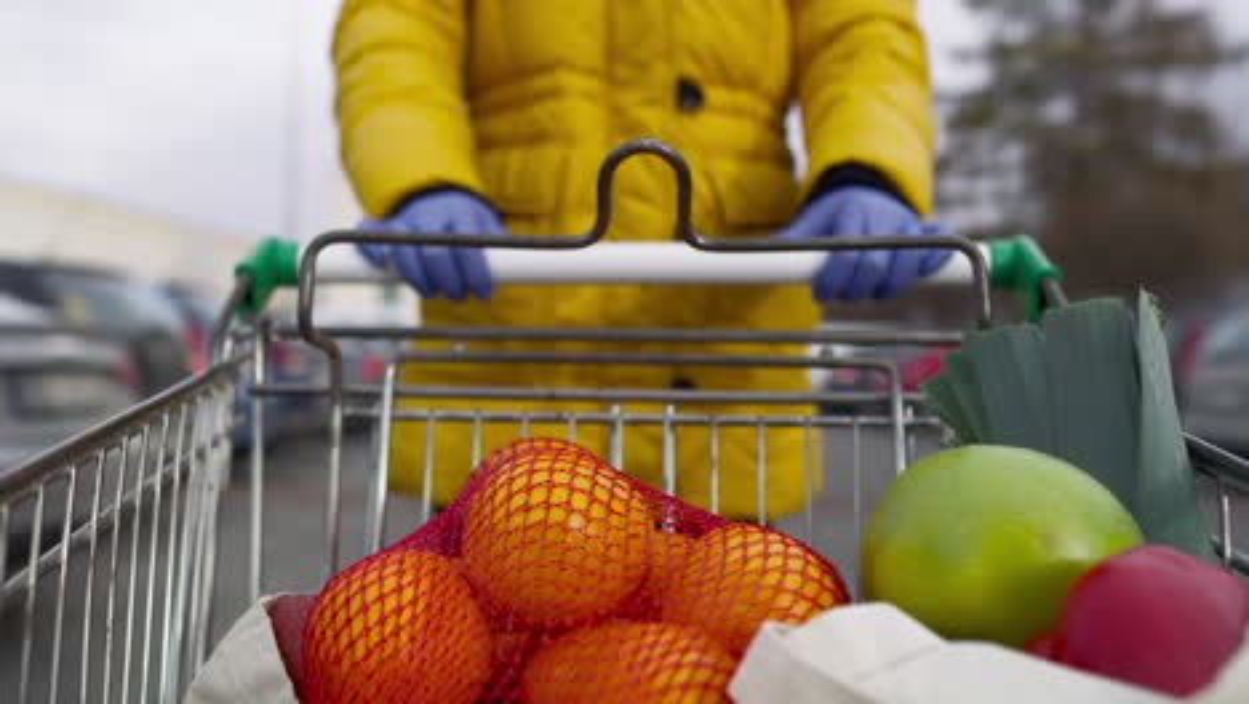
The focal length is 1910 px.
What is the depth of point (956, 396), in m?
1.057
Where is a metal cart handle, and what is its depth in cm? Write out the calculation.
Position in the image: (660, 265)
Endpoints: (236, 273), (1052, 265)
Size in pixels = √((1052 − 236)² + (273 − 265)²) = 816 px
Actual size ≈ 50.4 cm
Depth = focal length × actual size / size in pixels = 1910 × 50.4 / 816 = 118.0 cm
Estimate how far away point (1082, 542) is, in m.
0.873
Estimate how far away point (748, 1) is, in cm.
138.7
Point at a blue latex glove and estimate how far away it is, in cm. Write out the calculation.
Position in the image: (863, 262)
Endpoints: (793, 220), (938, 268)
Size in pixels = √((938 − 793)² + (268 − 220)²) = 153 px
Actual size ≈ 10.0 cm
Depth = focal length × actual size / size in pixels = 1910 × 10.0 / 153 = 124.8 cm
